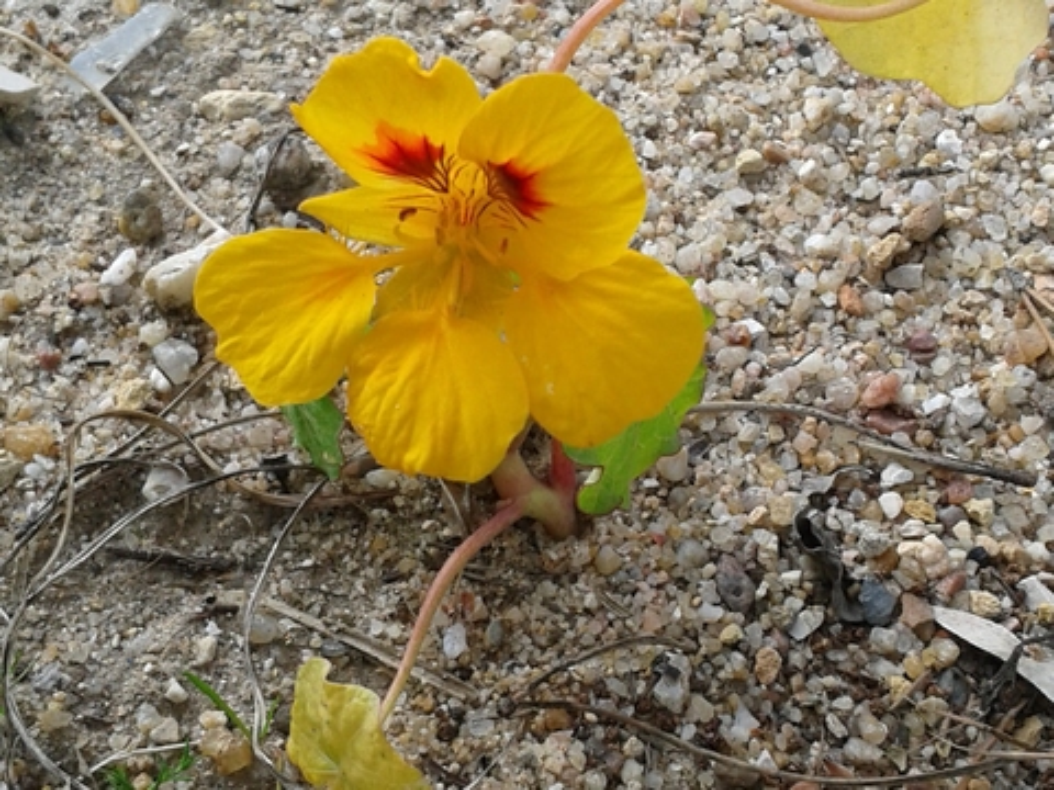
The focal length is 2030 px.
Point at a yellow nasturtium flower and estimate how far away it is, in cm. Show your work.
Location: (460, 271)
Edges: (231, 240), (701, 314)
Span in the image = sqrt((701 - 231)^2 + (314 - 240)^2) = 476 px
Physical span: about 4.6 cm
Depth = focal length * physical span / span in the image = 2030 * 4.6 / 476 = 19.6 cm
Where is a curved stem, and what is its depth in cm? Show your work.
Location: (442, 591)
Edges: (380, 723), (514, 501)
Span in the image = sqrt((514 - 380)^2 + (723 - 501)^2) = 259 px
Physical span: about 2.8 cm
Depth = focal length * physical span / span in the image = 2030 * 2.8 / 259 = 21.9 cm
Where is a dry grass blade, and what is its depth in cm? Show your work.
Location: (877, 437)
Edges: (692, 407), (1035, 481)
Span in the image = sqrt((1035 - 692)^2 + (481 - 407)^2) = 351 px
Physical span: about 4.3 cm
Depth = focal length * physical span / span in the image = 2030 * 4.3 / 351 = 24.9 cm
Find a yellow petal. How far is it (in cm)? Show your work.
Location: (558, 174)
Edges: (514, 80), (602, 264)
Span in the image = sqrt((602 - 514)^2 + (264 - 80)^2) = 204 px
Physical span: about 1.9 cm
Depth = focal length * physical span / span in the image = 2030 * 1.9 / 204 = 18.9 cm
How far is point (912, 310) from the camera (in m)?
0.26
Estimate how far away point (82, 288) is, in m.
0.27
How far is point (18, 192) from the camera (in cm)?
27.8
